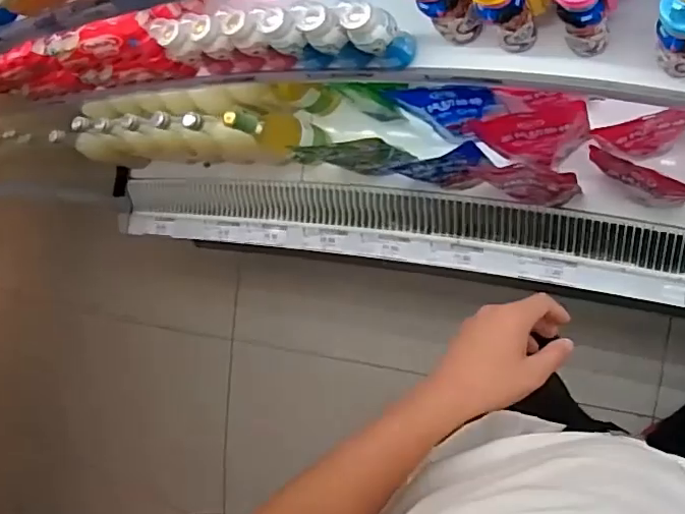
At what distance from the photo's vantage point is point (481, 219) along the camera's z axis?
1147 millimetres

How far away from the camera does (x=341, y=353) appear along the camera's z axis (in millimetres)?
1707

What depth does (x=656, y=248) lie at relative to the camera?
3.198 ft

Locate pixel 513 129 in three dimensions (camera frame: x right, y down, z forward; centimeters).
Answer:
(24.7, -19.8, 91.4)

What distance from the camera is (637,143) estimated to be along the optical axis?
0.89 m

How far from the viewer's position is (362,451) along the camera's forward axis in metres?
0.48

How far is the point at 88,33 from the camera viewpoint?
0.87 m

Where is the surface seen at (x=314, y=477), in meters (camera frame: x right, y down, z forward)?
(-0.026, 0.170, 0.473)

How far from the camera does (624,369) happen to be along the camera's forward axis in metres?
1.46

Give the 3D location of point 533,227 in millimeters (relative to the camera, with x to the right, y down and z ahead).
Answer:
(332, -58, 1076)

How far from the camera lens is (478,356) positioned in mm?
518

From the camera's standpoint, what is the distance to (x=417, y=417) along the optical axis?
19.76 inches
